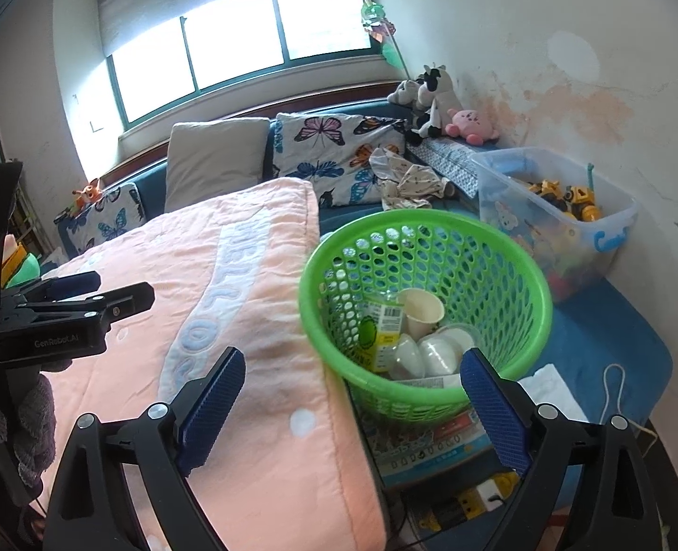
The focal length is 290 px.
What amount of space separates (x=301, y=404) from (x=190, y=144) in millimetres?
1282

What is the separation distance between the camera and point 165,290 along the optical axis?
0.367m

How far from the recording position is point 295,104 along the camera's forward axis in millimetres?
1385

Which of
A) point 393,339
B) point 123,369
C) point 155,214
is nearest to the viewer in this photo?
point 123,369

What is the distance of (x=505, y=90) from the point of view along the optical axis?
0.749 metres

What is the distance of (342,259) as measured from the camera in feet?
1.163

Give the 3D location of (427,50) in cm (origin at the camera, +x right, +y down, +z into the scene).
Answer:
(44.0, -115.5, 110.5)

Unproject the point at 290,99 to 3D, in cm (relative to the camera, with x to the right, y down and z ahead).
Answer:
(-28.1, -97.5, 138.1)

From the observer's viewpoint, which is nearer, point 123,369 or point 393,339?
point 123,369

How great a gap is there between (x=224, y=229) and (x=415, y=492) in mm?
528

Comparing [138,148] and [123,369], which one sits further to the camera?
[138,148]

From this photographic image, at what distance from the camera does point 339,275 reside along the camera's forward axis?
1.178ft

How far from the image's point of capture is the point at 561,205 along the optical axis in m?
0.500

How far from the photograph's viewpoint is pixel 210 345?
276 millimetres

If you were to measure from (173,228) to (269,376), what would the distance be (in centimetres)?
46.2

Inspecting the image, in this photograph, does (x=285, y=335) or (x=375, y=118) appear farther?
(x=375, y=118)

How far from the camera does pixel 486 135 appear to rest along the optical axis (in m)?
0.908

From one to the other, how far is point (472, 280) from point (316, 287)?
0.739ft

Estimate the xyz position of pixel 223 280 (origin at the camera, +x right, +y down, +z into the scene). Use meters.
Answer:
(-0.152, 0.007, 0.361)

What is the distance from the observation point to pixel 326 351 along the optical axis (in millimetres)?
230

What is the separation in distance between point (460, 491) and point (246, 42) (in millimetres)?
2421

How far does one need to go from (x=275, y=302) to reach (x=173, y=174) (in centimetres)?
117.0

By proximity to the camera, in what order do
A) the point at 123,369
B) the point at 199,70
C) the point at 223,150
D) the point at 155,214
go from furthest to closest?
the point at 199,70, the point at 155,214, the point at 223,150, the point at 123,369
